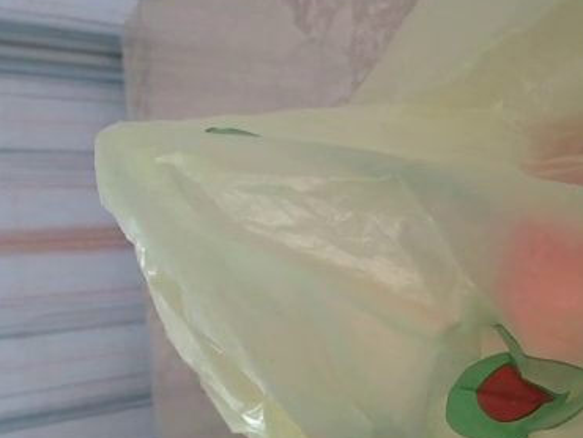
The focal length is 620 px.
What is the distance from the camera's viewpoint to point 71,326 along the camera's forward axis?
0.853 m

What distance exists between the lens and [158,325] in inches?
31.37

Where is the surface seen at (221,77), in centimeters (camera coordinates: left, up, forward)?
(6.2, 12.7, 58.2)

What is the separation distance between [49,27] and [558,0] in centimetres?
75.5

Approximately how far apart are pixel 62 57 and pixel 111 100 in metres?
0.079

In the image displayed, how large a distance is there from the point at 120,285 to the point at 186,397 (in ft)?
0.788

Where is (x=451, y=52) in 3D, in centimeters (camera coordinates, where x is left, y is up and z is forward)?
(-7.6, 7.9, 29.1)

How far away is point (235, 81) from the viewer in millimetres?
554

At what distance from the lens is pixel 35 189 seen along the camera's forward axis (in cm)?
85.7

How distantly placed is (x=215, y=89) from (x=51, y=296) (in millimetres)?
414

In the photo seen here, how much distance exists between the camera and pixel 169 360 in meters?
0.757

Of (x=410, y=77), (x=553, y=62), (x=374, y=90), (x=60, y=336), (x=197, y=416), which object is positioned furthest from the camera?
(x=60, y=336)

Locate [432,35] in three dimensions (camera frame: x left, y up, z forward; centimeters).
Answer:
(-7.1, 9.3, 31.2)

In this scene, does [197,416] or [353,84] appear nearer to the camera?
[353,84]

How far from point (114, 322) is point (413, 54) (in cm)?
67.1

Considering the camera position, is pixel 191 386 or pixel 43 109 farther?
pixel 43 109

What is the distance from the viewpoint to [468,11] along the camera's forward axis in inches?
11.29

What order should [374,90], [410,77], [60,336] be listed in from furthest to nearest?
[60,336] → [374,90] → [410,77]

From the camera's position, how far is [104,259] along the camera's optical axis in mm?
883

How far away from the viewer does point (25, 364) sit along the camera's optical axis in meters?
0.822

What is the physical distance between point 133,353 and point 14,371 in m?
0.144

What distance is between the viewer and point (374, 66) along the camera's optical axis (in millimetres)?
372

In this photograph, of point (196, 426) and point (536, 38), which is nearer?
point (536, 38)
